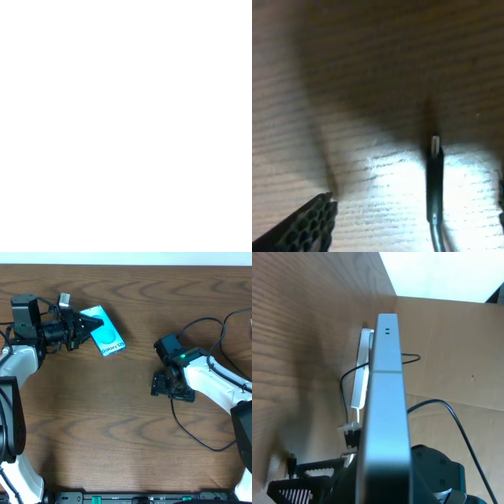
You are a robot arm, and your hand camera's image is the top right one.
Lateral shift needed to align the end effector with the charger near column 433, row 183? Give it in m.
right by 0.010
